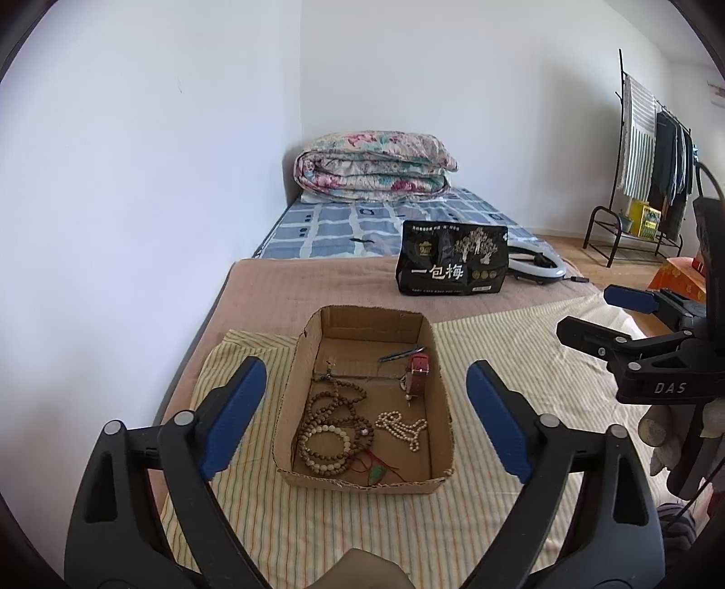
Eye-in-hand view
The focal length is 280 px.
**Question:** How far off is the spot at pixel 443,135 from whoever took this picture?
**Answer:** approx. 151.8 cm

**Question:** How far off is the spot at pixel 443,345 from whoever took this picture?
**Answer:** approx. 43.8 cm

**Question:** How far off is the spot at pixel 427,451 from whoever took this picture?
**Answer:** approx. 27.6 cm

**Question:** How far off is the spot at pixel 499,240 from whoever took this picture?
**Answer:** approx. 53.8 cm

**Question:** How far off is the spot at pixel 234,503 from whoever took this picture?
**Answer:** approx. 21.2 cm

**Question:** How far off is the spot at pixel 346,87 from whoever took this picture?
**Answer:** approx. 134.0 cm

